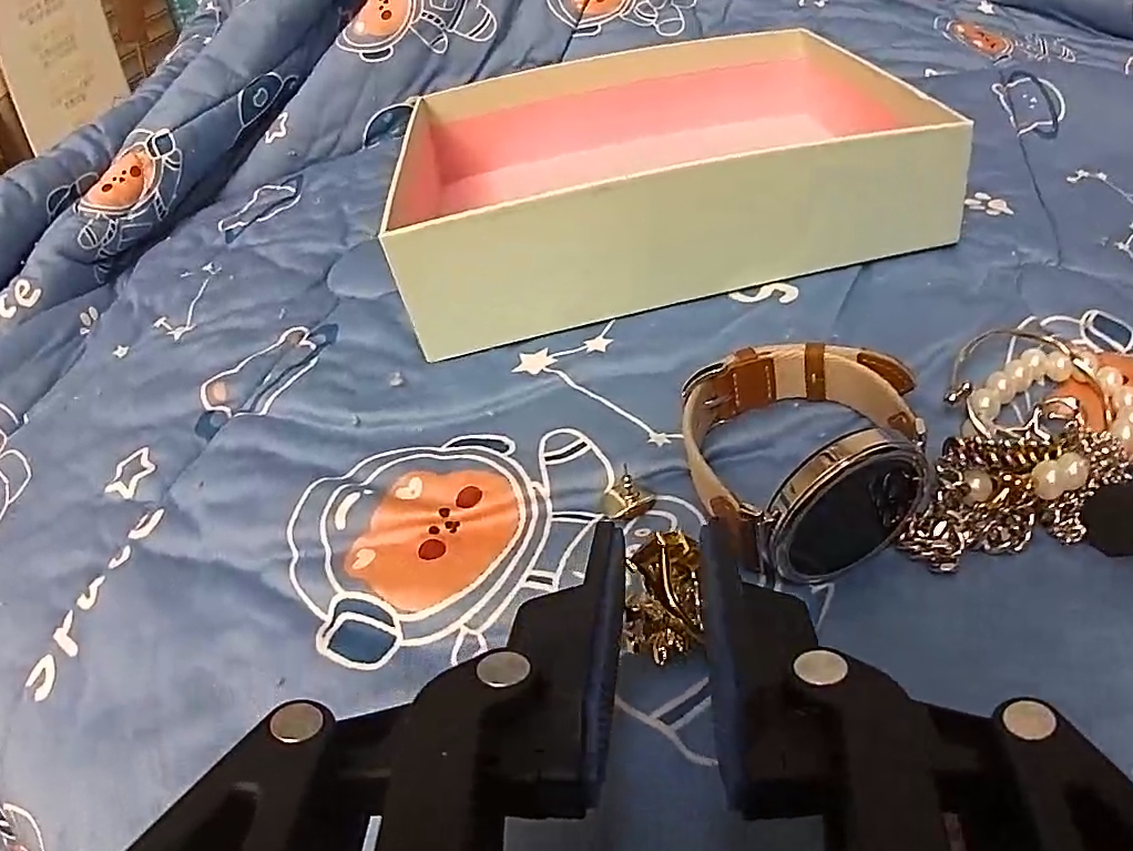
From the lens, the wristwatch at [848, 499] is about 0.135 meters away.
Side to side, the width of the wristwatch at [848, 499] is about 0.052 meters.
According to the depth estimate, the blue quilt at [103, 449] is 0.185 meters from the camera.
